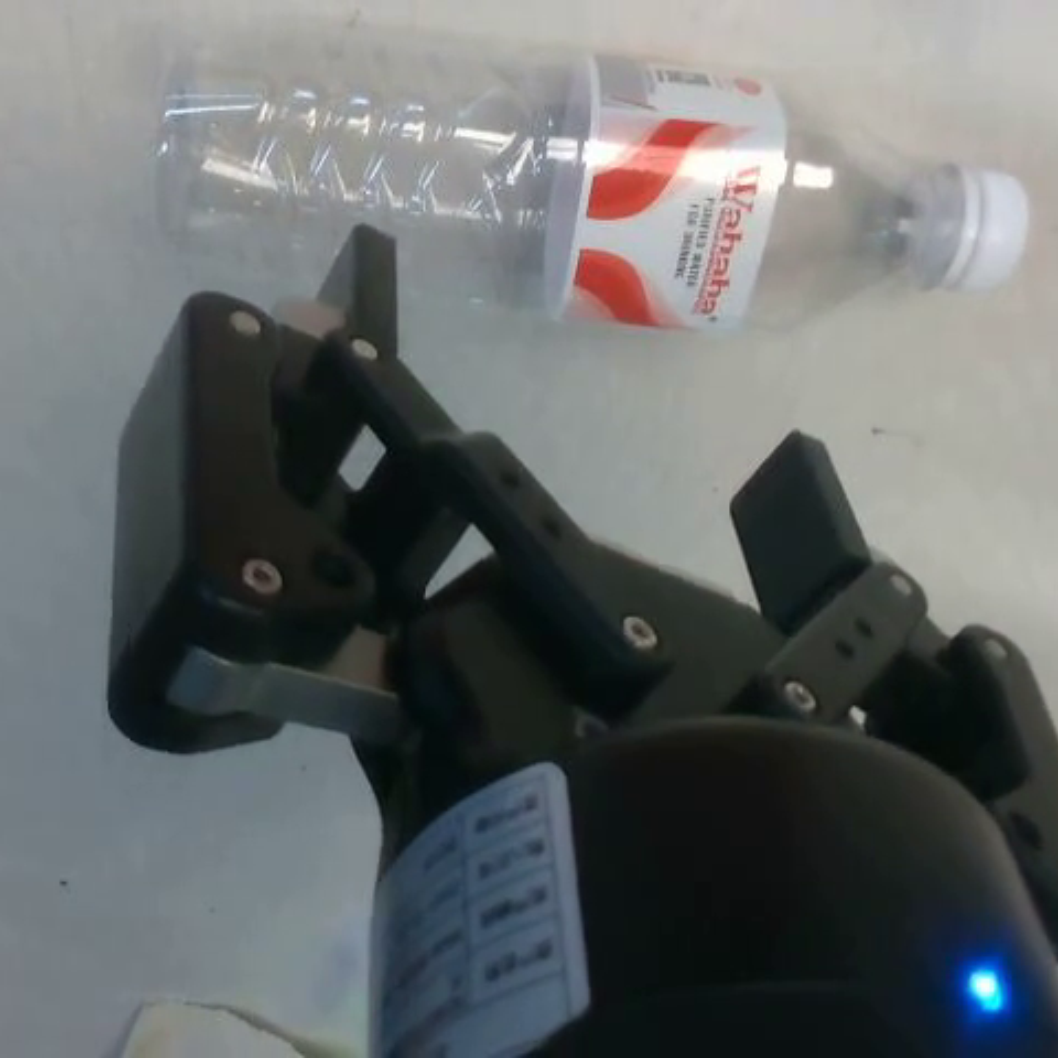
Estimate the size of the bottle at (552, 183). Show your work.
Physical span ≈ 22.4 cm
Opposite edges: (158, 143), (1025, 232)
Span in pixels = sqrt((1025 - 158)^2 + (232 - 143)^2) = 872 px
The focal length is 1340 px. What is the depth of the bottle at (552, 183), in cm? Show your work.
Distance = focal length * physical span / span in pixels = 1340 * 22.4 / 872 = 34.4 cm
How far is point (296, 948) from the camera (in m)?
0.61
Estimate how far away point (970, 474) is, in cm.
44.9
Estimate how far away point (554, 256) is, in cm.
35.3
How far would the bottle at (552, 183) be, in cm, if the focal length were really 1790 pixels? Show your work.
Distance = focal length * physical span / span in pixels = 1790 * 22.4 / 872 = 46.0 cm
